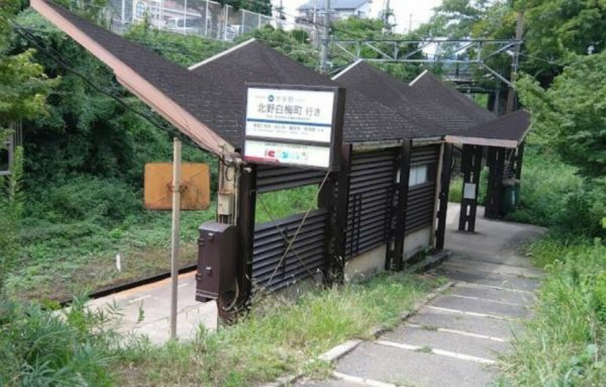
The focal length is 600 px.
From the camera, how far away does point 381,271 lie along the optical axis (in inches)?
440

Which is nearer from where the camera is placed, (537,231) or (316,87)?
(316,87)

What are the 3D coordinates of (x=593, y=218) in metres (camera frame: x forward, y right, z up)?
(11.73, 5.63, -0.48)

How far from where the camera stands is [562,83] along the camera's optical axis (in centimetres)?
1283

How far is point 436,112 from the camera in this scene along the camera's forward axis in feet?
51.3

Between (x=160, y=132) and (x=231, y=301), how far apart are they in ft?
47.6

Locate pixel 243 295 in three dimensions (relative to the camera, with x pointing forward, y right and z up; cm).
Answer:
(675, -67, -114)

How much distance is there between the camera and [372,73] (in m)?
14.4

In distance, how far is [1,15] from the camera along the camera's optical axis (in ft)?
13.8

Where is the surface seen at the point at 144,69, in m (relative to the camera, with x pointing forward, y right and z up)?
(6.93, -1.81, 1.42)

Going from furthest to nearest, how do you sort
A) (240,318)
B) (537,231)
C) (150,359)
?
(537,231) → (240,318) → (150,359)

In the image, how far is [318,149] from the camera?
6406 mm

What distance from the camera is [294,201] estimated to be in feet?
47.5

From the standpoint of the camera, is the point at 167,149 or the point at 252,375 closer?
the point at 252,375

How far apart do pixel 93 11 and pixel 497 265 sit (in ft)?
43.6

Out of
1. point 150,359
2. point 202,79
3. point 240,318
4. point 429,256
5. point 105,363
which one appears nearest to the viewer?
point 105,363

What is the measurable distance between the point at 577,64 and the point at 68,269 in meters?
10.7

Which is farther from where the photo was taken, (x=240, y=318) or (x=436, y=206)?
(x=436, y=206)

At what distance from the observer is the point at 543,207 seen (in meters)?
19.2

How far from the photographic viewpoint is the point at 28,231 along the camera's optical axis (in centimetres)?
1175

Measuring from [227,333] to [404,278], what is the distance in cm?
535

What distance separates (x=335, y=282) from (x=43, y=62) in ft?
35.7

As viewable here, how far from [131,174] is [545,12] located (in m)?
24.1
